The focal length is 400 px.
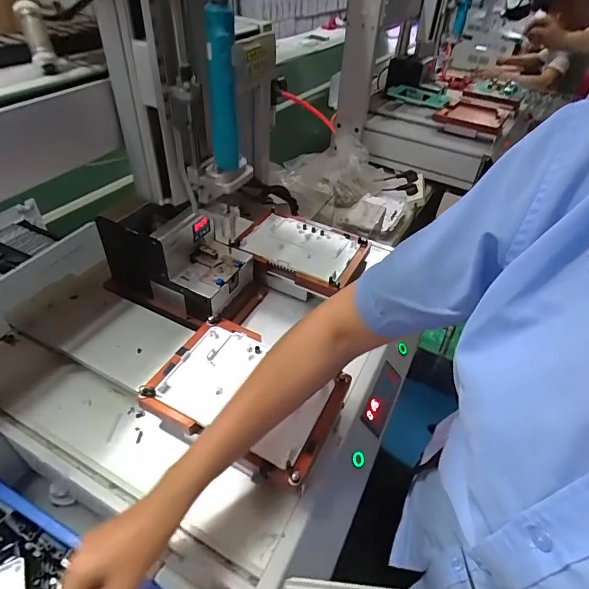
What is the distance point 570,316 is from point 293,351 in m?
0.240

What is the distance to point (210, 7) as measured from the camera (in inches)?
14.65

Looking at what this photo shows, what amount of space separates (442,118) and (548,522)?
1.240 meters

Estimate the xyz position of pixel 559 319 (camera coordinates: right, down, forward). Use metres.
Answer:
(0.155, 0.015, 0.233)

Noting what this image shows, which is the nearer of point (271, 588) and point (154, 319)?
point (271, 588)

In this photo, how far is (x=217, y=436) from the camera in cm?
37.1

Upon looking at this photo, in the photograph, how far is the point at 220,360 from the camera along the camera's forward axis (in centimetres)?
51.7

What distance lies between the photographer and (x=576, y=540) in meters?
0.200

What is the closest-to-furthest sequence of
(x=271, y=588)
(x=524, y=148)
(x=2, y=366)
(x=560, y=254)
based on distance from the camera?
(x=560, y=254) < (x=524, y=148) < (x=271, y=588) < (x=2, y=366)

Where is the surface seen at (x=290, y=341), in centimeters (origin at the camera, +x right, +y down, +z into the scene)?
(-0.4, 4.9, 41.1)

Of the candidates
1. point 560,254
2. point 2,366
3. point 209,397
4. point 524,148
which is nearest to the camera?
point 560,254

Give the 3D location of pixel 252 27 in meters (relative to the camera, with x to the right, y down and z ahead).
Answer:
(-0.067, -0.428, 0.639)

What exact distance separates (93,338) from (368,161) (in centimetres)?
95.4

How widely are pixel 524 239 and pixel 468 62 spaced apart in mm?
2437

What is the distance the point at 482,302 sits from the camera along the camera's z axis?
0.266 metres

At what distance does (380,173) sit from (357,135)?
0.139 meters

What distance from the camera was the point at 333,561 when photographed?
0.442 metres

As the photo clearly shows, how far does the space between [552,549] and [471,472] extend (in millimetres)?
64

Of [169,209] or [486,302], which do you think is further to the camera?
[169,209]

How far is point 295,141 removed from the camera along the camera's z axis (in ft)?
4.845

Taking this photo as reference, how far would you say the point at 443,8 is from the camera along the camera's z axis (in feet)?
4.074

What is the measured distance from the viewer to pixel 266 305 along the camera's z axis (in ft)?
2.237

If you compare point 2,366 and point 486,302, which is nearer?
point 486,302
